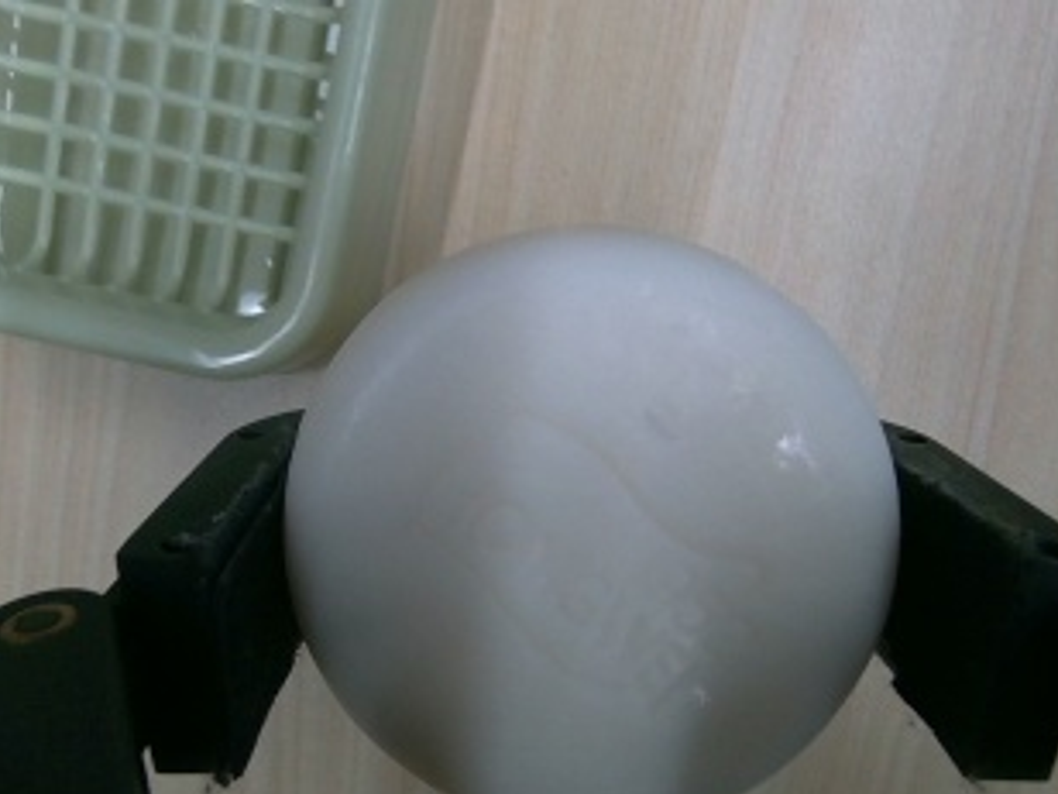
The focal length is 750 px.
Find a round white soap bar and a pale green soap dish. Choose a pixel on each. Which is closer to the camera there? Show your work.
Round white soap bar: at (592, 510), depth ≈ 6.9 cm
Pale green soap dish: at (128, 156), depth ≈ 13.5 cm
Depths: 6.9 < 13.5
Answer: round white soap bar
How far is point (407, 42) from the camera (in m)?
0.13
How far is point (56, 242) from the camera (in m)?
0.14
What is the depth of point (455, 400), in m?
0.07
